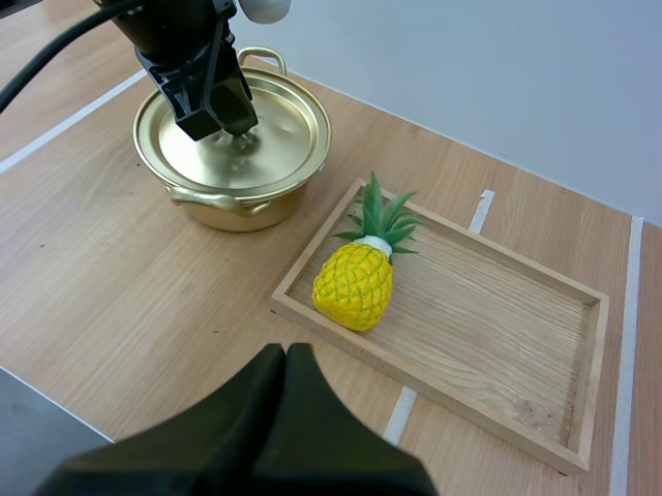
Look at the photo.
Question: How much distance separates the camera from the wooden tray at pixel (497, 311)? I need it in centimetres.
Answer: 35.8 cm

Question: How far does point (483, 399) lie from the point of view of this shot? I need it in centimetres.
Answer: 31.3 cm

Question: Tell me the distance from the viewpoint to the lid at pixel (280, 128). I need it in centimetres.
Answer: 36.7 cm

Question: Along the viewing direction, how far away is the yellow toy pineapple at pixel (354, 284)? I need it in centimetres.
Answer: 29.1 cm

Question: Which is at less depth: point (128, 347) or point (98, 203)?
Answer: point (128, 347)

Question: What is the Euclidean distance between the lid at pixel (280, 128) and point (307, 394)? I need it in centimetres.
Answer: 32.0 cm

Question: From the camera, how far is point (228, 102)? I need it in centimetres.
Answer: 29.3 cm

